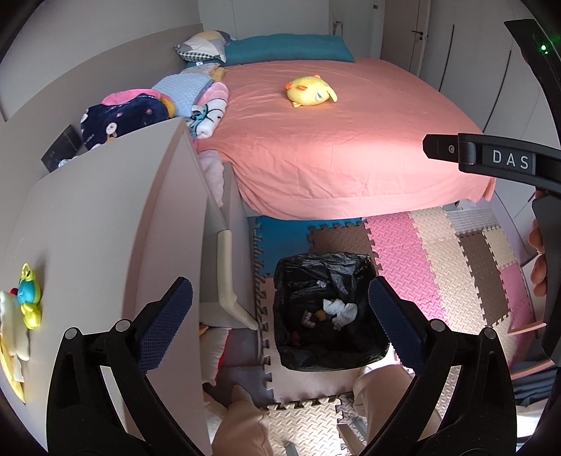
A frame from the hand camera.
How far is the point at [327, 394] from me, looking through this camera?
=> I'd estimate 61.9 centimetres.
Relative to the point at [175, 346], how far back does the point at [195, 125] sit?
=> Looks like 47.8 centimetres.
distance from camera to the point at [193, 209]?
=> Somewhere near 33.3 centimetres.
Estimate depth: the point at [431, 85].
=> That's 161.4 centimetres.
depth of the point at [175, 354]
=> I'd say 18.9 centimetres.
